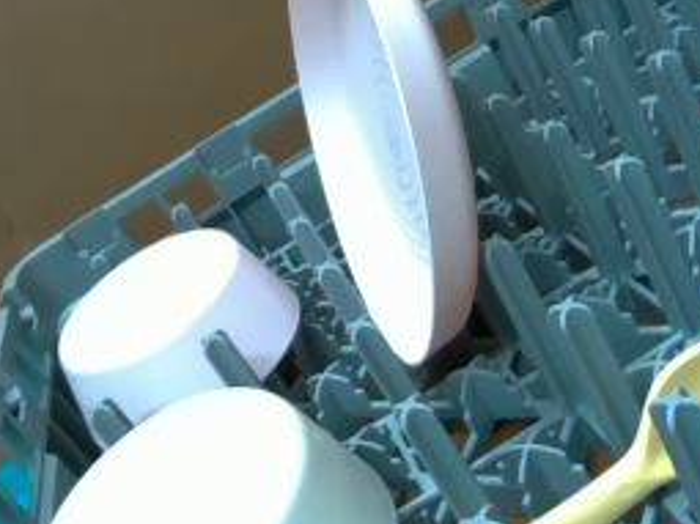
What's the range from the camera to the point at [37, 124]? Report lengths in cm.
58.0 centimetres.
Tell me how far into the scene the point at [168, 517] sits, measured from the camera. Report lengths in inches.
10.6 inches.
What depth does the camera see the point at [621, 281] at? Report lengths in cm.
38.2 centimetres.
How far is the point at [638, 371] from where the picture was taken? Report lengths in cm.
34.2 centimetres.
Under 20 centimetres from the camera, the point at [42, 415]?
No.
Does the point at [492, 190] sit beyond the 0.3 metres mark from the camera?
Yes.
